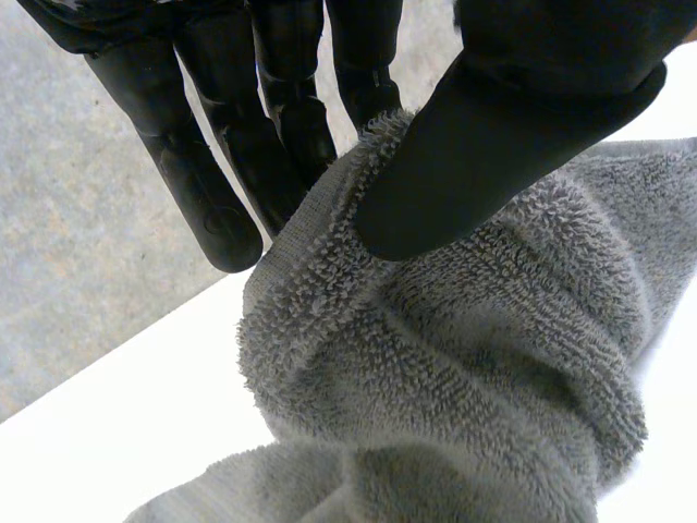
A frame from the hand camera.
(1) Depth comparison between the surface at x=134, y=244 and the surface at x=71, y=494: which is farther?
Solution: The surface at x=134, y=244.
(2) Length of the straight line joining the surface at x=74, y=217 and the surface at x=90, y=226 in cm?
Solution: ~2.4 cm.
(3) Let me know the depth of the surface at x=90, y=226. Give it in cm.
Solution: ~62.8 cm.
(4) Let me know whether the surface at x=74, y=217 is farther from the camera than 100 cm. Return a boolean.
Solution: False
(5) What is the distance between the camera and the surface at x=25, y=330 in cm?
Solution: ~61.5 cm.
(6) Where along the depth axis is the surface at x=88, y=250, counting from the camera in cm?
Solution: ~63.3 cm.
